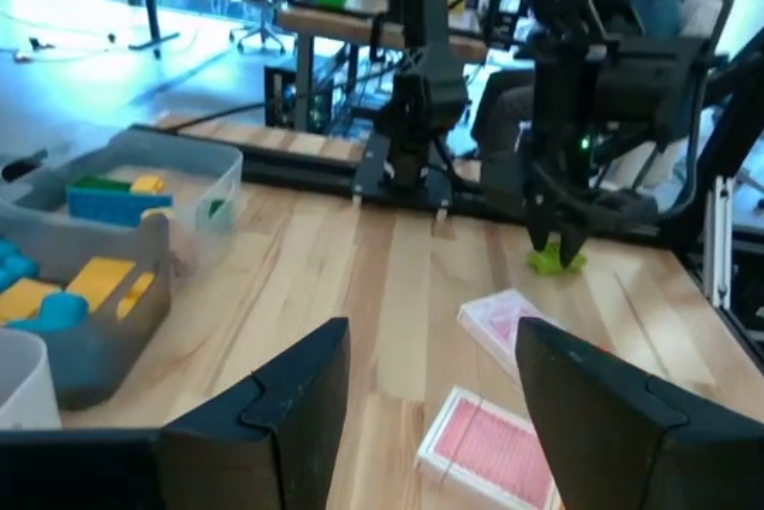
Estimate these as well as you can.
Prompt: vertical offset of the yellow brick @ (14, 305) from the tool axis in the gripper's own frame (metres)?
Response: 0.084 m down

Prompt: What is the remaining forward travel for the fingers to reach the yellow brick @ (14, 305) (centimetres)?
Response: ~19.1 cm

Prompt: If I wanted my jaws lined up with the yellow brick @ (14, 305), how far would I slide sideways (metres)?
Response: 0.281 m left

